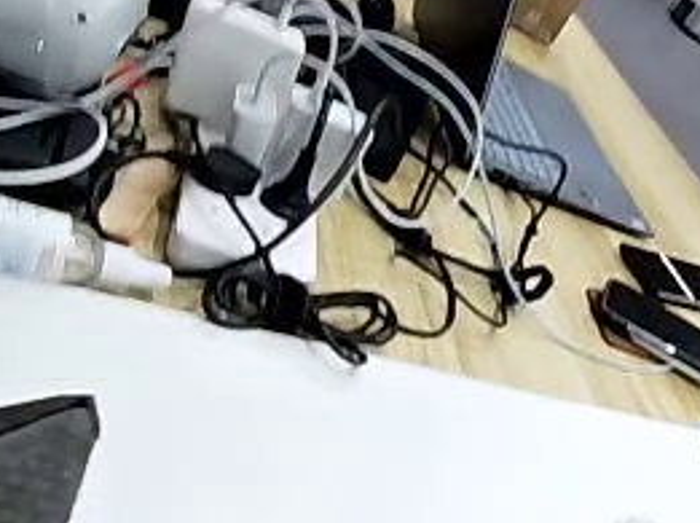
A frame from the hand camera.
If I'm looking through this camera, how far away is the spot at pixel (122, 14)? I need it in mm. Roughly is fine. Answer in a sentence.
=> It's about 536 mm away.
Q: distance between the spot at pixel (154, 172) and the spot at pixel (30, 266)? I need it in mm. Roughly is fine. Tell me briefly.
=> Close to 159 mm.
Can you tell how far the spot at pixel (154, 172) is from the camera? I need it in mm. Roughly is fine. Tell me briefly.
=> 591 mm from the camera.
